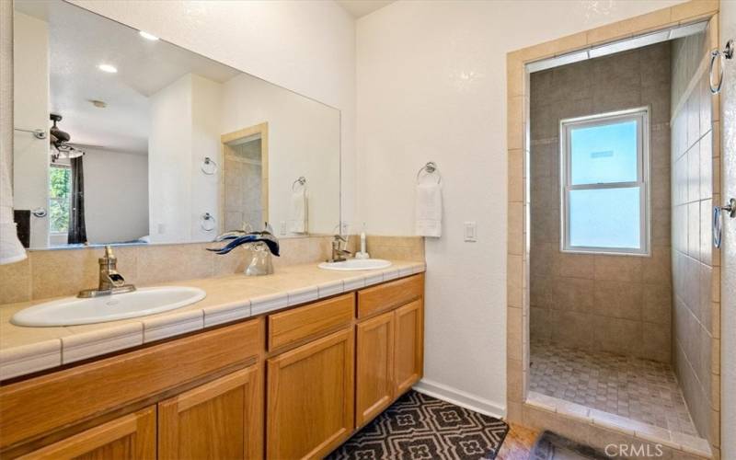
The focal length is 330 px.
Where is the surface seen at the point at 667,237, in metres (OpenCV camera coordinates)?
(2.36, 0.06, 2.62)

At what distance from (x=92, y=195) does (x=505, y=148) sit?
2.01 m

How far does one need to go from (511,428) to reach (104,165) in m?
2.37

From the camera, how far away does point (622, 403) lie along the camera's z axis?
2.03m

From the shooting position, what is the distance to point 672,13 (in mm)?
1489

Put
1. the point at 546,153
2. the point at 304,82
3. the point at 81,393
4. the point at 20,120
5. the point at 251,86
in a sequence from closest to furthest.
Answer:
the point at 81,393
the point at 20,120
the point at 251,86
the point at 304,82
the point at 546,153

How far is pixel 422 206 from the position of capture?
2.16m

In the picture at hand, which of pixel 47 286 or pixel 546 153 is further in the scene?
pixel 546 153

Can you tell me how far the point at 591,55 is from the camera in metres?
1.75

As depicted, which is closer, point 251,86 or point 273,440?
point 273,440

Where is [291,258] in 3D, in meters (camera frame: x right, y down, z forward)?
(-0.48, 0.18, 2.09)

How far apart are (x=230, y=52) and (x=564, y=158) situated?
2.92 m

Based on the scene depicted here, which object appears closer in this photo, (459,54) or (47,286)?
(47,286)

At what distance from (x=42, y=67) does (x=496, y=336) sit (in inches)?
94.9

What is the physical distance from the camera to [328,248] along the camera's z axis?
234 cm

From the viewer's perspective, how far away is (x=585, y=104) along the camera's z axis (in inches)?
116

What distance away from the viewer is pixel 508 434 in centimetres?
178

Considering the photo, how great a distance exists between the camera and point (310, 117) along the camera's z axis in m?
2.25

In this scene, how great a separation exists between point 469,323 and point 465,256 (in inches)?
16.5

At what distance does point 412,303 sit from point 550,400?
0.92 m

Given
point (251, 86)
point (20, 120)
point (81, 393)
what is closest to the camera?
point (81, 393)

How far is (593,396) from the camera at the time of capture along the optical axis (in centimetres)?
211

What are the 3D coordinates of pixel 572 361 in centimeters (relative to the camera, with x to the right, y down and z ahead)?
(166, 107, 270)
